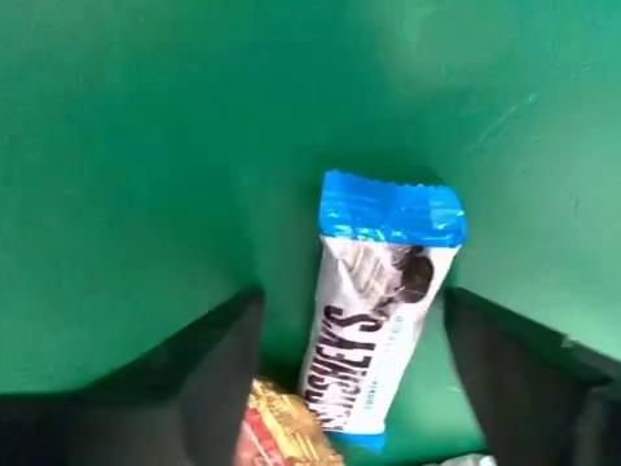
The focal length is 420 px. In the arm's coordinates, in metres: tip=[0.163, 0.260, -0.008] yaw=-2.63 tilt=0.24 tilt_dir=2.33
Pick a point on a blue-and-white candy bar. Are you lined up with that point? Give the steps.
Blue-and-white candy bar: pixel (375, 317)
Going straight down, the gripper lands at: (360, 307)
Offset right in the picture: about 0.002 m
Offset up in the picture: about 0.008 m (measured parallel to the ground, though from here the point appears below the landing spot)
Picture right, in the arm's axes = (cos(yaw), sin(yaw)) = (cos(-2.63), sin(-2.63)) = (-0.872, -0.490)
Picture up, in the arm's axes = (-sin(yaw), cos(yaw)) = (0.490, -0.872)
Move = offset right * picture right + offset up * picture up = 0.002 * (-0.872, -0.490) + 0.008 * (0.490, -0.872) = (0.002, -0.008) m
Goal = tip + move = (0.163, 0.260) + (0.002, -0.008) = (0.165, 0.252) m
Distance to move = sqrt(0.002^2 + (-0.008)^2) = 0.008 m
Lined up (within 0.02 m)? 0.008 < 0.02, so yes
